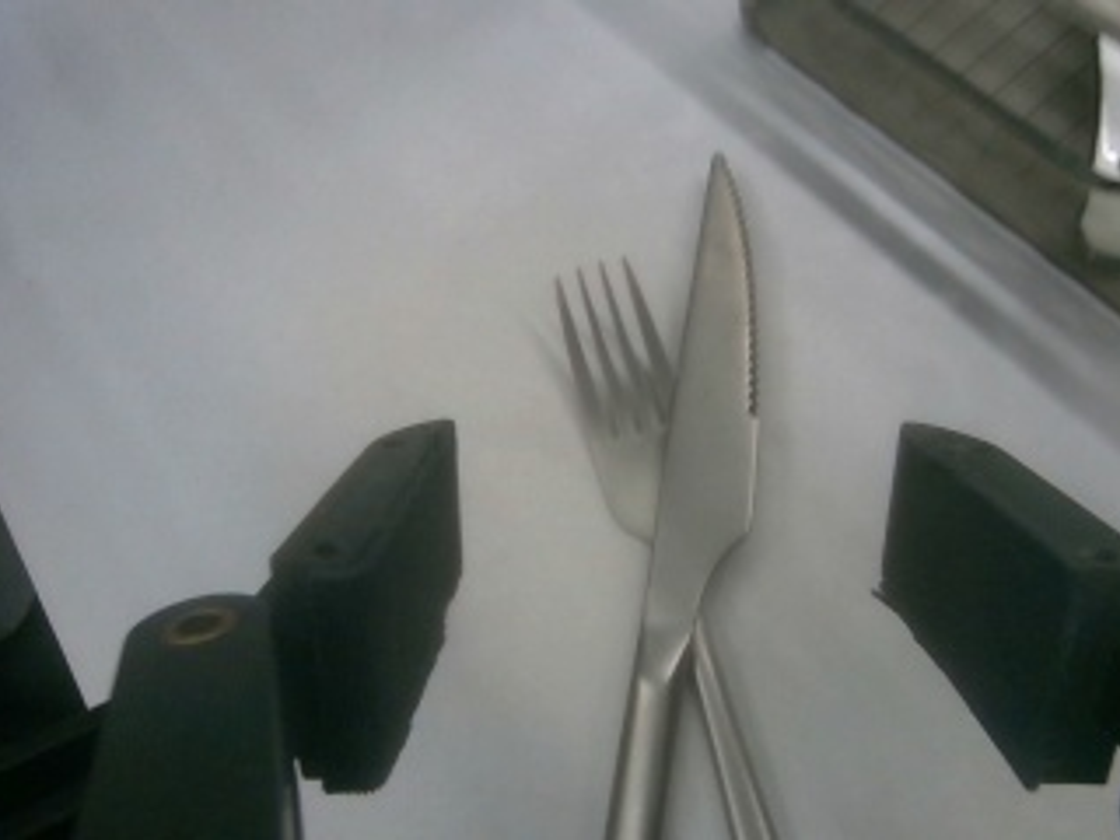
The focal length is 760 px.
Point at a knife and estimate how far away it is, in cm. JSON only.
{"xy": [705, 502], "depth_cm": 16.5}
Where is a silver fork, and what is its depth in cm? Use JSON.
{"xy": [628, 411], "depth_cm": 18.5}
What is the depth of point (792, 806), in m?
0.152
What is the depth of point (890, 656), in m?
0.159
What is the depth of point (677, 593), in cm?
16.1
